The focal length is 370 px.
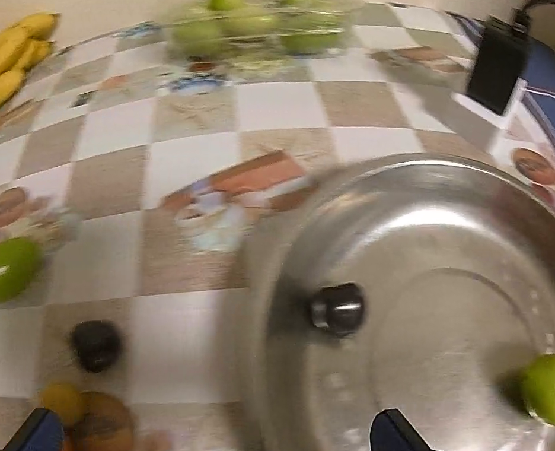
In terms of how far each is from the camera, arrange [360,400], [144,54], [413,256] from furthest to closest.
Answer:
1. [144,54]
2. [413,256]
3. [360,400]

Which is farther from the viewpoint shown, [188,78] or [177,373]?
[188,78]

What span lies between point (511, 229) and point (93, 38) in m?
0.489

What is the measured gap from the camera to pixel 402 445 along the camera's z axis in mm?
79

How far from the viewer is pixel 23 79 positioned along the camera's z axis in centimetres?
34.1

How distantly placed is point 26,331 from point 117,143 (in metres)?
0.155

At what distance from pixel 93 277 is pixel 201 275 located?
0.068m

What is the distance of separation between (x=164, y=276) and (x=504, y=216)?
0.213 metres

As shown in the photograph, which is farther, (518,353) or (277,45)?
(277,45)

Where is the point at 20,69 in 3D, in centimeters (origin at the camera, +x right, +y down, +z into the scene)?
(-29.0, -21.1, 33.3)

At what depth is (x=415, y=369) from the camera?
166mm

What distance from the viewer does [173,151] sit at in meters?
0.249

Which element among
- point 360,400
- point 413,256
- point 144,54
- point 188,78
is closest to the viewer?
point 360,400

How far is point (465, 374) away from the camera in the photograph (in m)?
0.163

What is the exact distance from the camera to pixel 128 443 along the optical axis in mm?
146

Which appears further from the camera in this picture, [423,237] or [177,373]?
[423,237]

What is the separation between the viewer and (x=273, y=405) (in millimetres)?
136

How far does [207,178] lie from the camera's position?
0.767 feet

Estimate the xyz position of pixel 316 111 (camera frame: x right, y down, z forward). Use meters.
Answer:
(0.032, -0.087, 0.268)

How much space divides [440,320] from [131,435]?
0.571ft

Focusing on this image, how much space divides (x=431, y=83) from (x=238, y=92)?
0.567 feet

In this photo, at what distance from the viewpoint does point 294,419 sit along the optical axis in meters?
0.146

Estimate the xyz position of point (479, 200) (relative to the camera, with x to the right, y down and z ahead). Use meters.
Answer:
(0.127, -0.022, 0.204)
